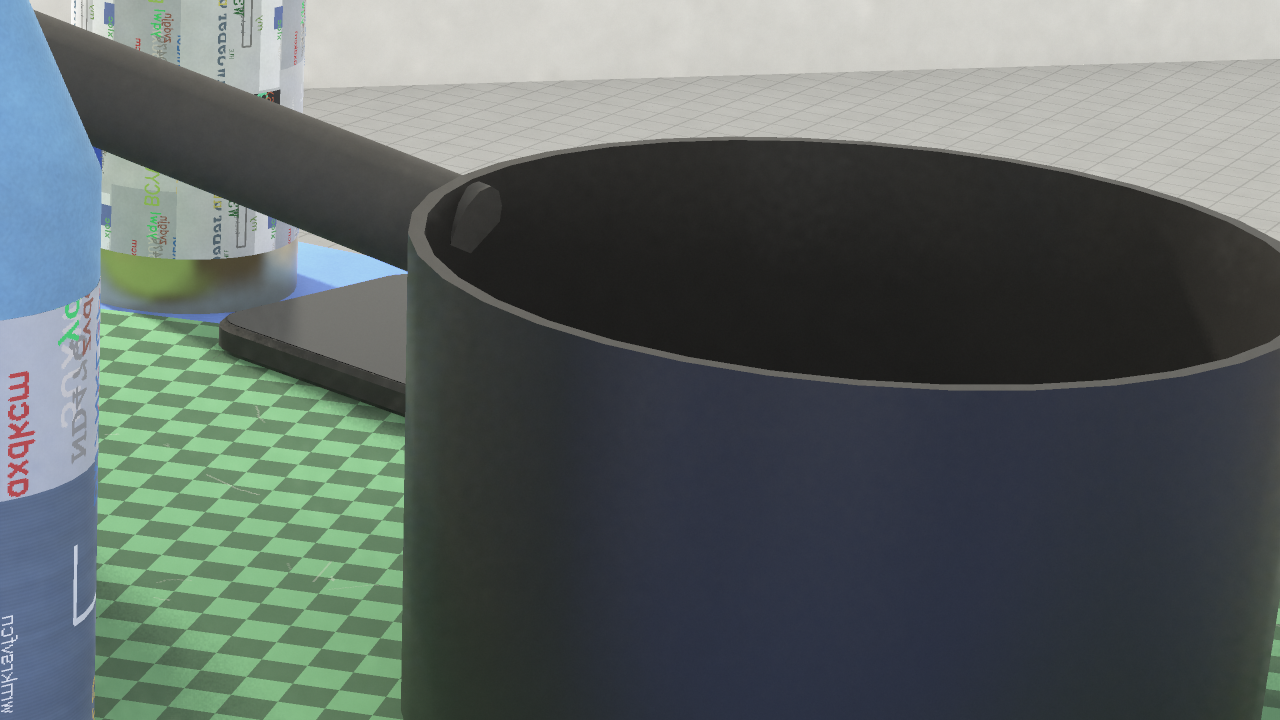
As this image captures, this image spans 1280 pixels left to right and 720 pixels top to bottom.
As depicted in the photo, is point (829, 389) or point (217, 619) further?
point (217, 619)

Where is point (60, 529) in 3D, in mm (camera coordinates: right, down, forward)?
(-92, 27, 546)

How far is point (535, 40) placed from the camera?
4286 mm

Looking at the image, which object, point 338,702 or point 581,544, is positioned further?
point 338,702

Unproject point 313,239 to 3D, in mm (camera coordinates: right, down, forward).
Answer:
(-337, -125, 3542)

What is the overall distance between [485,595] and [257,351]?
263mm

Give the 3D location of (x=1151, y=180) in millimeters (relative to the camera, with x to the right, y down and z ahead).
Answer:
(598, -210, 4007)

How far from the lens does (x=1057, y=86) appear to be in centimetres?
446.1

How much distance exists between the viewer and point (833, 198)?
0.720 m

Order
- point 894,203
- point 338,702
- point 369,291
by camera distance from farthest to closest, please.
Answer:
point 369,291, point 894,203, point 338,702

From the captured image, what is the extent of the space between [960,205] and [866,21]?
3.769 m

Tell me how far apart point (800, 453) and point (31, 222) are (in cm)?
13.1

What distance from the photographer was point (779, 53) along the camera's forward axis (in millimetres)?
4421

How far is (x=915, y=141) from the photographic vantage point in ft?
13.518

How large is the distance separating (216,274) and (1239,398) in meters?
0.383

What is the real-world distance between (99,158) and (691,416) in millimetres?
369

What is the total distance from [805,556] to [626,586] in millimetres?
33

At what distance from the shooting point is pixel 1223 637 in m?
0.606

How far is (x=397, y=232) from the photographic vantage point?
2.188ft

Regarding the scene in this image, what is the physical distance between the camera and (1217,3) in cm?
465.2

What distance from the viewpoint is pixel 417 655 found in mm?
635

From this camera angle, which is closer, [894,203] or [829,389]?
[829,389]

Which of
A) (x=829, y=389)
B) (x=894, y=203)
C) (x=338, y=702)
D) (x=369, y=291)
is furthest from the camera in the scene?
(x=369, y=291)
